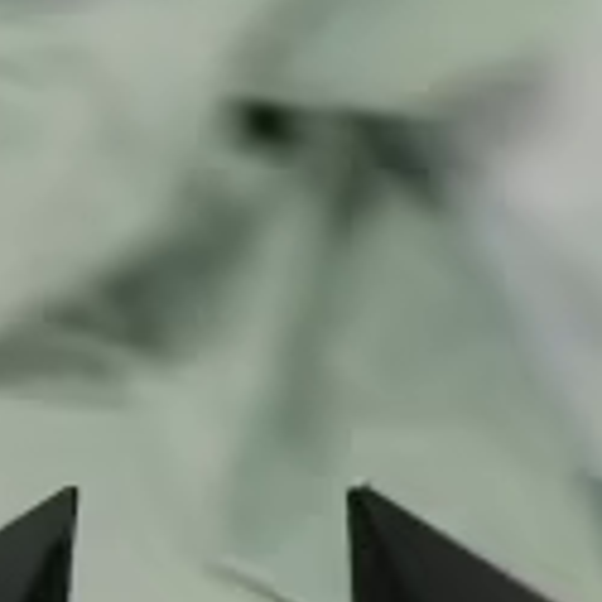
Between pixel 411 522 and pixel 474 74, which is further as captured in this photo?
pixel 474 74

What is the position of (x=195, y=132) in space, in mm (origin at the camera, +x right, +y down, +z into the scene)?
(-34, -54, 354)

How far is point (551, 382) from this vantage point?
0.327m

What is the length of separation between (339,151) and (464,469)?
0.106m

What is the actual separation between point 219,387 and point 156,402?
28 mm

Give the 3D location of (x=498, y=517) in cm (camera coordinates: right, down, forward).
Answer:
(6.0, 6.7, 34.6)

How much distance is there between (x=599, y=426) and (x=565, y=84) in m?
0.098

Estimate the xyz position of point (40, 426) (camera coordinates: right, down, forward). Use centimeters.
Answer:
(-9.9, 4.8, 41.2)

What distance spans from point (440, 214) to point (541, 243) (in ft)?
0.100

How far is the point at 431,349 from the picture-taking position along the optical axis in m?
0.343

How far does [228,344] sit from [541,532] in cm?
11.6

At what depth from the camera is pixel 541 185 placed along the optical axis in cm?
31.4

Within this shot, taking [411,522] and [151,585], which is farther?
[151,585]

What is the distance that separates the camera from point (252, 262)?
36.3 centimetres

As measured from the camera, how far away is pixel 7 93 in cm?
39.3

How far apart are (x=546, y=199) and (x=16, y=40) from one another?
0.194m

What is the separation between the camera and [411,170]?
1.081 feet

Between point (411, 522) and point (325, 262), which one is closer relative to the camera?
point (411, 522)

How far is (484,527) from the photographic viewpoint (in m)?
0.349

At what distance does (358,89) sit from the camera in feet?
1.082

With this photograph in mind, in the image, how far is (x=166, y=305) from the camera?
1.249 ft
